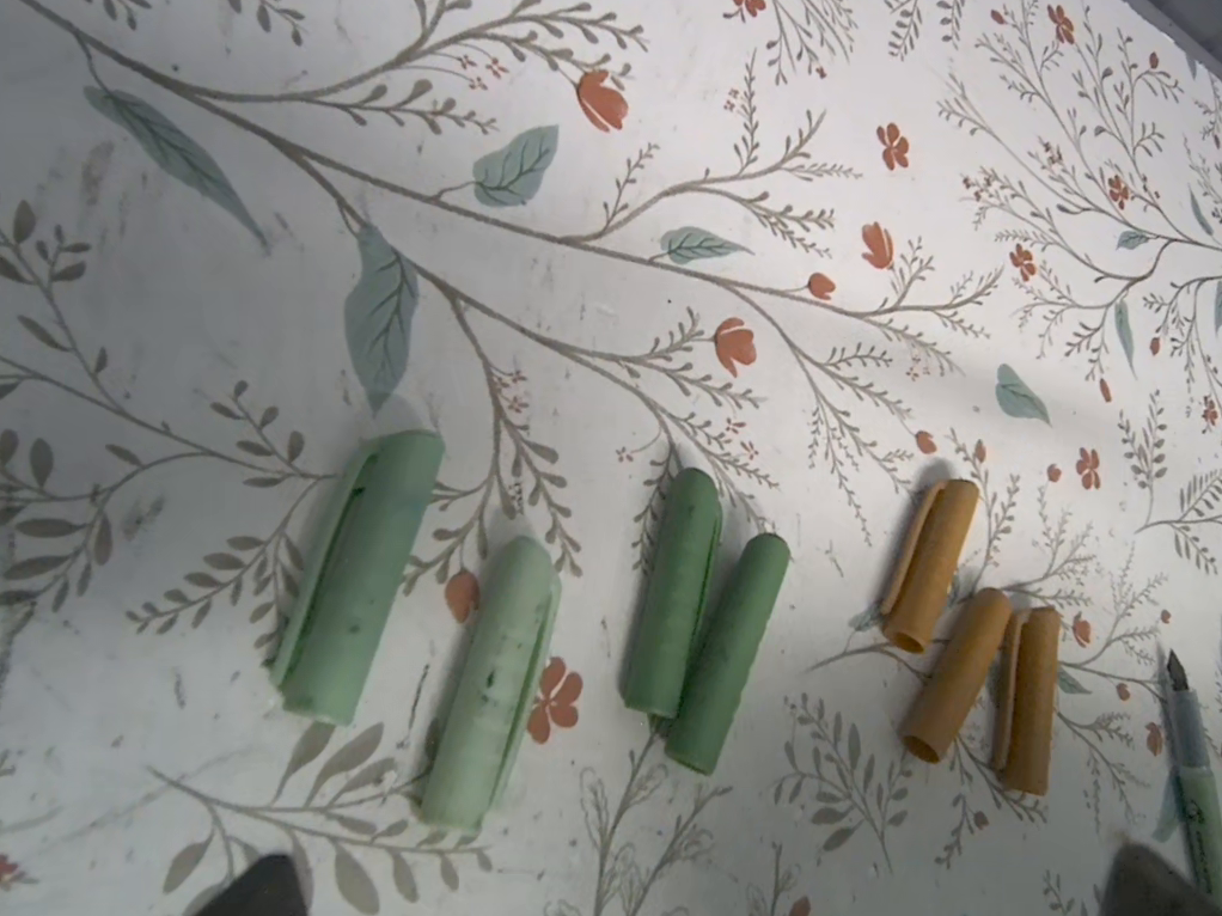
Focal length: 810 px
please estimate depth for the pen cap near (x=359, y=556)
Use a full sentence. The pen cap near (x=359, y=556) appears at a camera distance of 16.2 cm.
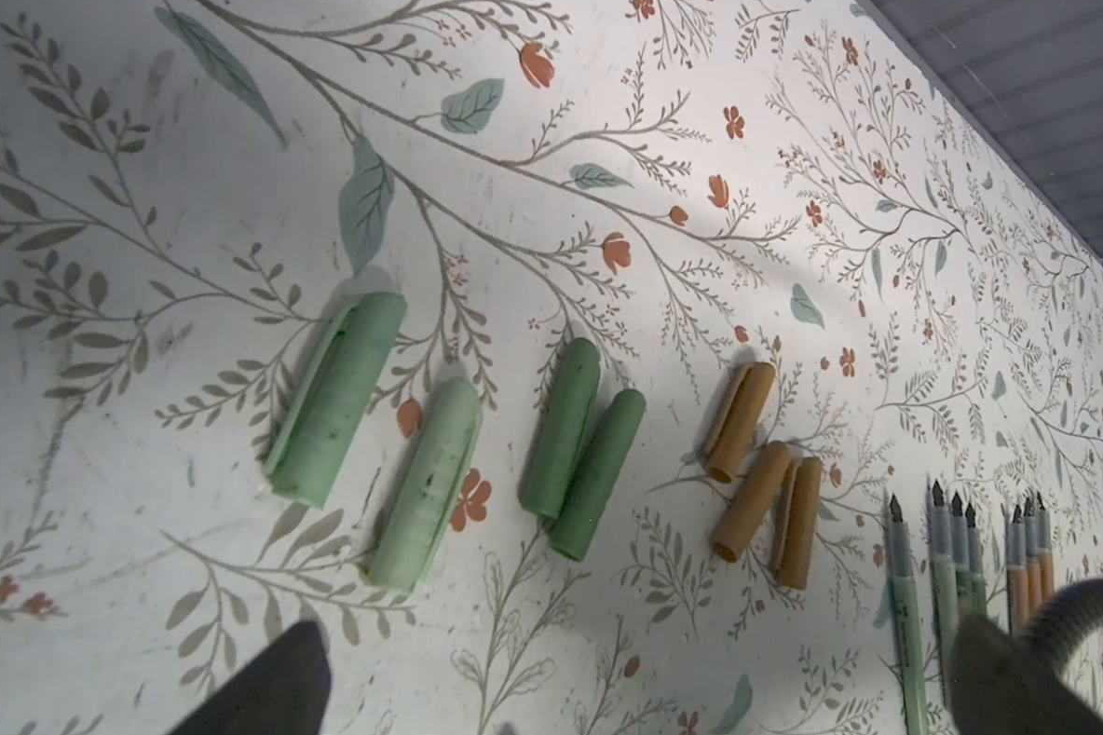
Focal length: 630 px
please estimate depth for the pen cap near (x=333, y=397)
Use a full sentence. The pen cap near (x=333, y=397) appears at a camera distance of 16.7 cm.
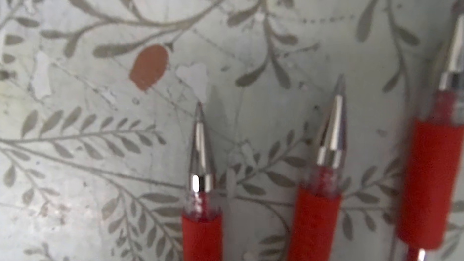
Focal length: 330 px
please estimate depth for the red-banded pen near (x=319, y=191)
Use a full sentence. The red-banded pen near (x=319, y=191) appears at a camera distance of 8.1 cm.
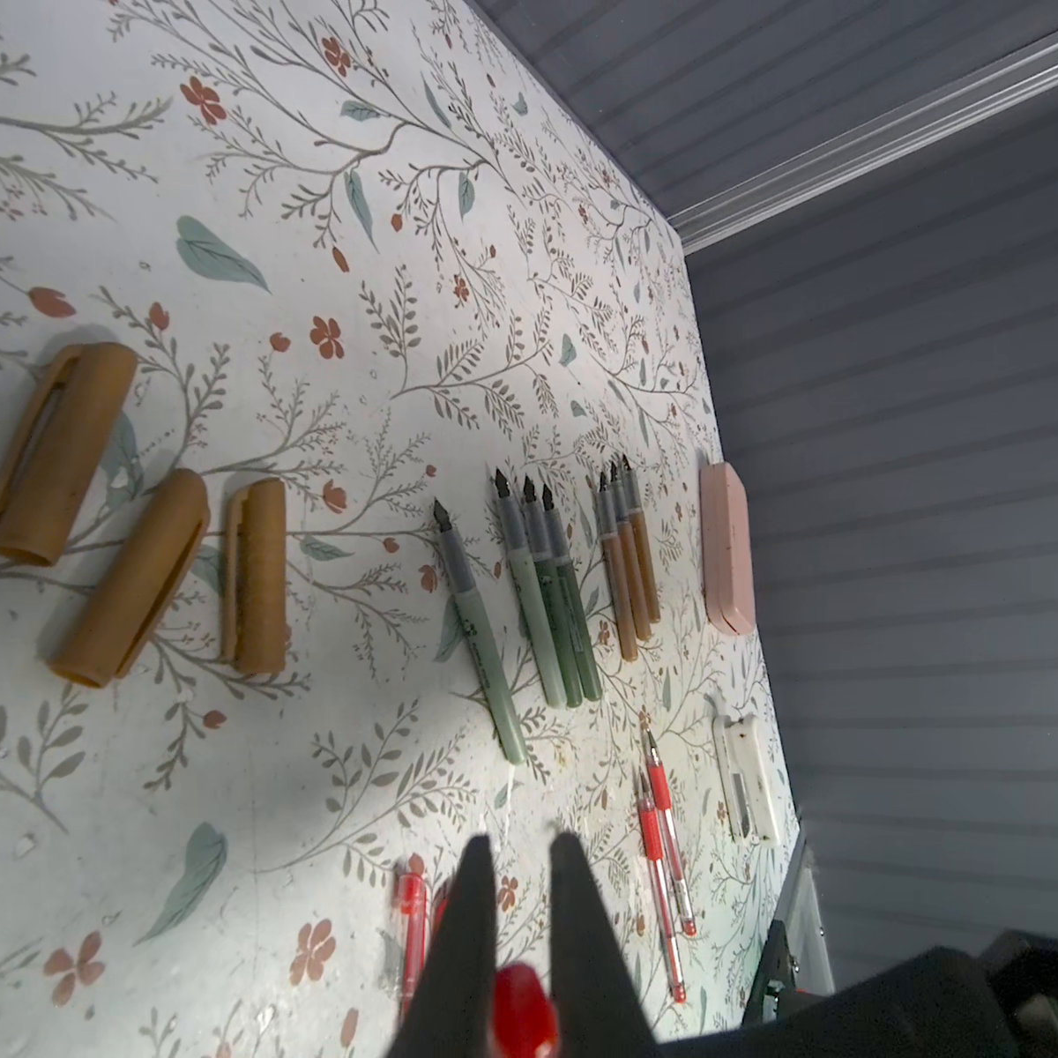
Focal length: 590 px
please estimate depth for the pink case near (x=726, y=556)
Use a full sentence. The pink case near (x=726, y=556) appears at a camera distance of 57.6 cm.
